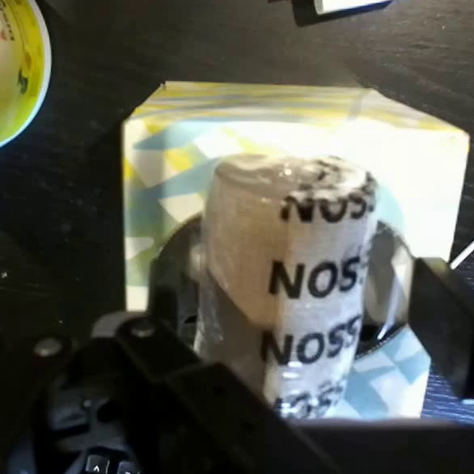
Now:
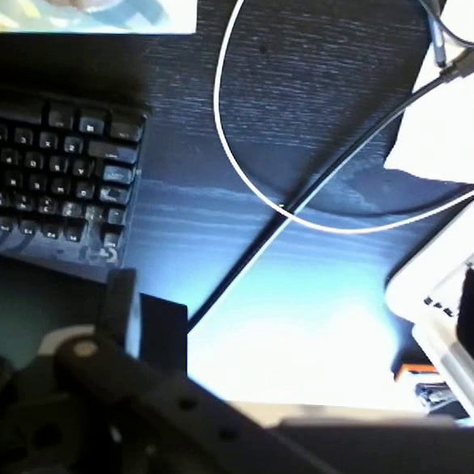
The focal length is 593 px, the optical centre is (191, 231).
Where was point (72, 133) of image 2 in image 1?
hidden
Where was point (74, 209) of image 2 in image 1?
out of view
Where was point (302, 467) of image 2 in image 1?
on the gripper
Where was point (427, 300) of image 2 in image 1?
out of view
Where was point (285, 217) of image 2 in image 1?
out of view
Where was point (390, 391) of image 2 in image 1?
out of view
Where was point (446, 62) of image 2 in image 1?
out of view
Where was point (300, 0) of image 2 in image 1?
out of view
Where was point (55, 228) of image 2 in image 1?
out of view
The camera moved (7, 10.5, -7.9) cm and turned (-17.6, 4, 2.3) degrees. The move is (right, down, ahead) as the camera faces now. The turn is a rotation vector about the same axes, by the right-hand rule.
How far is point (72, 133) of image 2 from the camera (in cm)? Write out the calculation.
Same point in image 1: hidden, so can't triangulate
Depth by eye ~ 46.2 cm
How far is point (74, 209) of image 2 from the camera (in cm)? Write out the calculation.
Same point in image 1: out of view, so can't triangulate
Depth by eye ~ 49.2 cm
